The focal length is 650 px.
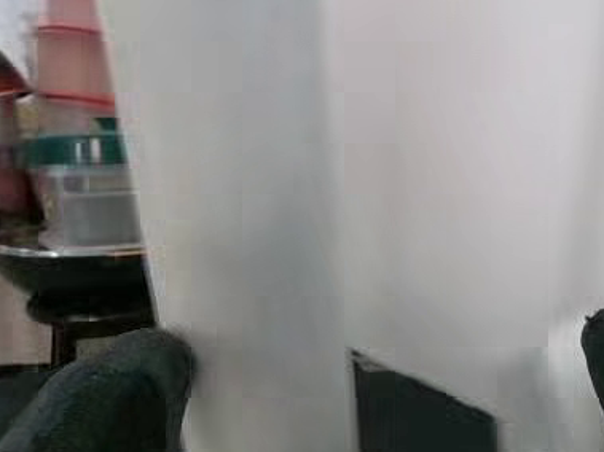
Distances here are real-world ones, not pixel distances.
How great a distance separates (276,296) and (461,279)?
2.265 feet

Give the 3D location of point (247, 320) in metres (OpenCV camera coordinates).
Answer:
(-0.008, 0.014, 0.095)

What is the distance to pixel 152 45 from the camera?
8.9cm

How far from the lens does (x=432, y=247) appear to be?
785 millimetres

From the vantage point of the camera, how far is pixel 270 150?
3.50 inches

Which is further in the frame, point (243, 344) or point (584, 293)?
point (584, 293)

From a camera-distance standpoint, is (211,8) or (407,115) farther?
(407,115)

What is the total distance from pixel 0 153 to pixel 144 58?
50.53 inches

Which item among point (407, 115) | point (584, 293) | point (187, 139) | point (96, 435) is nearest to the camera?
point (96, 435)

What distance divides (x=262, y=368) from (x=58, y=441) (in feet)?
0.11

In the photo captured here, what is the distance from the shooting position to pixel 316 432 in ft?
0.33

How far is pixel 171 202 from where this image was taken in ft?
0.31

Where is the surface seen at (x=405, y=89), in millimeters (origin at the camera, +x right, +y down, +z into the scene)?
(130, -168, 807)

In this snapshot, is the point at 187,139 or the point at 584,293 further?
the point at 584,293

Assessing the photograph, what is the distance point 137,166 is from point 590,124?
0.59 meters

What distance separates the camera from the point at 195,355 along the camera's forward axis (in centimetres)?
9.8

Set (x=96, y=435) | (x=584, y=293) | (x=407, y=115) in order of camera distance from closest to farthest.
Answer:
(x=96, y=435), (x=584, y=293), (x=407, y=115)

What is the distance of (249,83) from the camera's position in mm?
87

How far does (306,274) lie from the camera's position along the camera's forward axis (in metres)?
0.09

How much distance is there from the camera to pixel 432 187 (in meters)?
0.79

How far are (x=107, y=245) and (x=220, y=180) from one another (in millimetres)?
985

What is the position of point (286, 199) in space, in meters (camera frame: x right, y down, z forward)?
(-0.002, -0.004, 0.091)

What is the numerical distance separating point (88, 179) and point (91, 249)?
0.349ft
